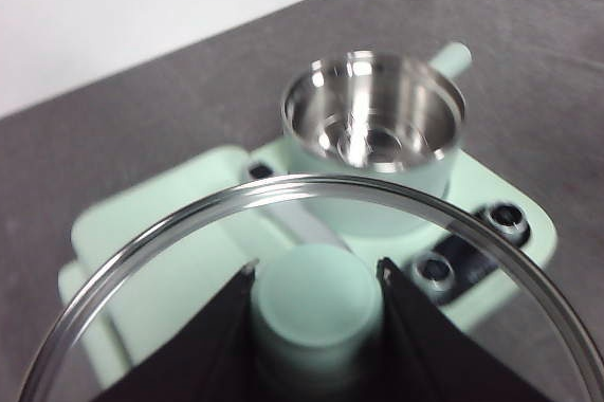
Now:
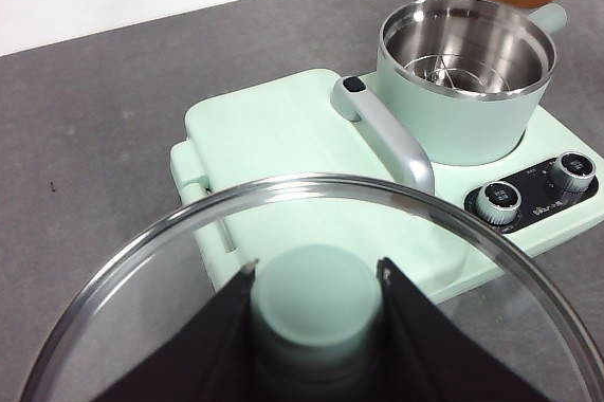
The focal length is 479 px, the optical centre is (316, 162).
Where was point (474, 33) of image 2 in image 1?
[382, 86]
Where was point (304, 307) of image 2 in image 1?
moved
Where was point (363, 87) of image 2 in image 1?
[269, 172]
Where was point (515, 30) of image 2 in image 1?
[424, 81]
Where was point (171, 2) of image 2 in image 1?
[54, 81]
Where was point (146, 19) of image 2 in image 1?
[27, 104]
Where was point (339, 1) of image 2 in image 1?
[241, 54]
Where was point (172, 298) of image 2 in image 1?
out of view
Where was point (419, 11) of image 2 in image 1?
[319, 72]
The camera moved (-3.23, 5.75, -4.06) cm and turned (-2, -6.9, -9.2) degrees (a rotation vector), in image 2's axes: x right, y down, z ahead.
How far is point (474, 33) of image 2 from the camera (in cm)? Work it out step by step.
Same point in image 1: (382, 86)
Lens distortion: small
Corrected for the turn = (382, 86) rotated by (2, 6.9, 9.2) degrees = (456, 83)
Shift in y = 83 - 33 = 50 px
Pixels from centre = 83 - 162 = -79 px
Depth = (focal length · move down - pixels from centre · move ahead) / shift = (479 · 5.75 - (-79) · (-4.06)) / 50 = (2754.25 - 320.74) / 50 = 2433.51 / 50 = 48.7 cm
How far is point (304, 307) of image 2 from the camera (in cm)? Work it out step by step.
Same point in image 1: it moved, so can't triangulate
Depth ≈ 10.2 cm
